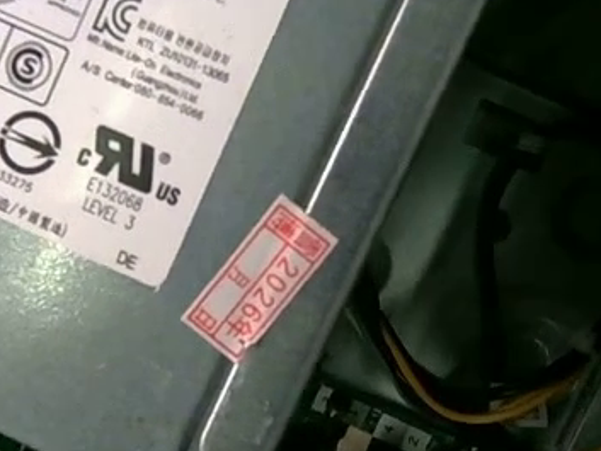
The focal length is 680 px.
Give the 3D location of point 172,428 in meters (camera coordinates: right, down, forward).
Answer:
(-0.012, 0.019, 0.063)

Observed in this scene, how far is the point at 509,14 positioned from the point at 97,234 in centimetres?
14.4

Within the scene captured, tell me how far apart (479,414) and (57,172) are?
128 mm

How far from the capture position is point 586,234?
0.22m

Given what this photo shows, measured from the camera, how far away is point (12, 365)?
0.204ft

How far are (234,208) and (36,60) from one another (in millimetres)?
23

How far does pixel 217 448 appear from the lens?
6.3 cm

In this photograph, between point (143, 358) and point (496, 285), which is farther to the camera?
point (496, 285)

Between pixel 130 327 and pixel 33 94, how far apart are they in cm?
2.4

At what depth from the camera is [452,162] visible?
217 mm

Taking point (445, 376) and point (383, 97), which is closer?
point (383, 97)

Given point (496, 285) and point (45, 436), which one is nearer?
point (45, 436)

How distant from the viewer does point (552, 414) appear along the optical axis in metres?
0.22

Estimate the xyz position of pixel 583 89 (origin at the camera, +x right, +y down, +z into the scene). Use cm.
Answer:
(8.0, -3.8, 19.6)

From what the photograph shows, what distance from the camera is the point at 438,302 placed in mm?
218

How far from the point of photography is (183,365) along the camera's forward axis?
0.06m

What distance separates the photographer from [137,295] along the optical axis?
0.204ft
